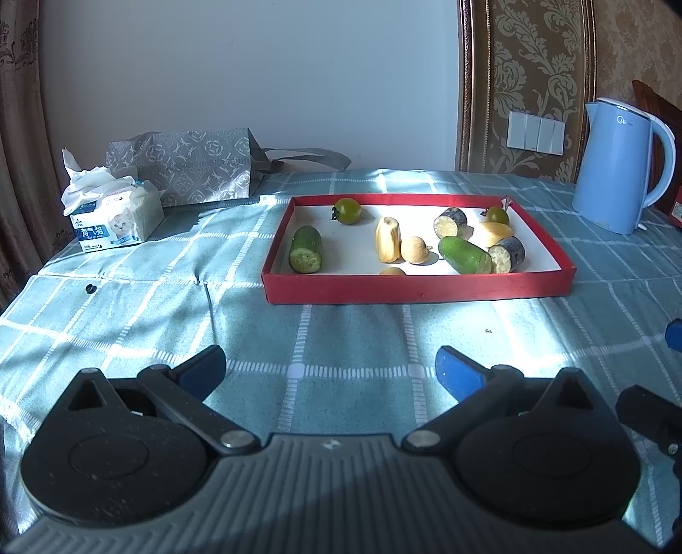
Which way, left or right, should the blue kettle be dragged across the image to reach the tissue pack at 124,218?
A: right
B: left
B

In the photo, is the grey patterned bag at 192,166 right or left of the blue kettle?
A: right
B: left
B

i want the green tomato at 346,210 where the tissue pack at 124,218 is. how far left/right, up/down and forward/back in camera terms?
A: right 0.314 m, down 0.001 m and back 0.016 m
B: left 0.314 m, down 0.001 m and back 0.016 m
B

